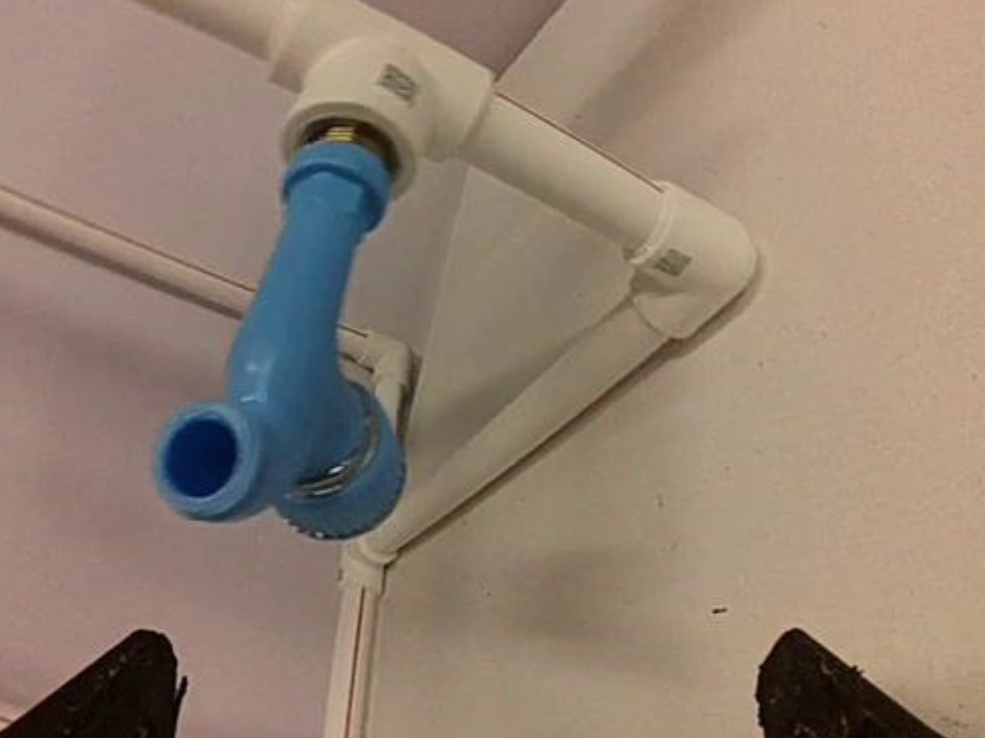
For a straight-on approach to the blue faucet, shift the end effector 3.3 centimeters left and 1.6 centimeters up.
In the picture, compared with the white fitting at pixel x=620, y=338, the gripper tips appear lower.
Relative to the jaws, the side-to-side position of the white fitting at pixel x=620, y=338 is 5.8 centimeters right.
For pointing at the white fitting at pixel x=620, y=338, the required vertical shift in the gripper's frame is down.
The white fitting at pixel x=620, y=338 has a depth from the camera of 27.5 centimeters.
